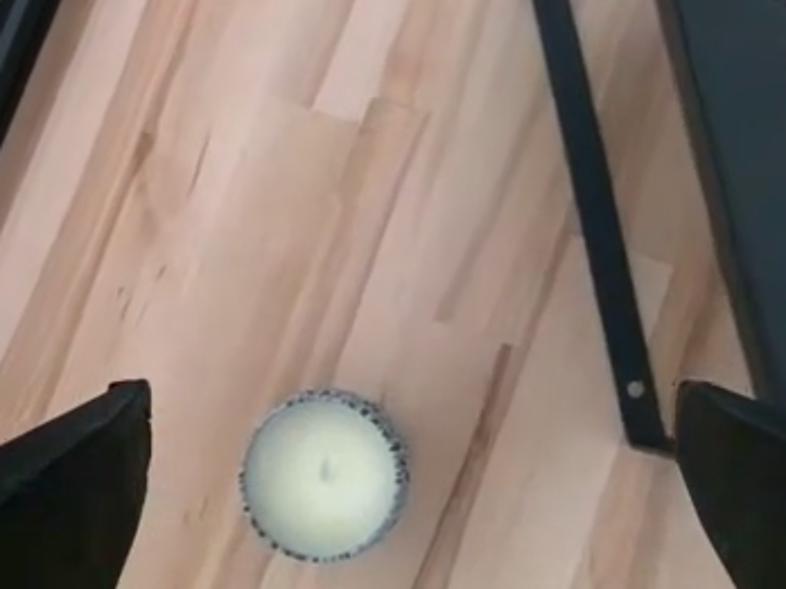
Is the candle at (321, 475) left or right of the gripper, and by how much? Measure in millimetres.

left by 23

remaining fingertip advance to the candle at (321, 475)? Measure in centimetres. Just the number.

12.9

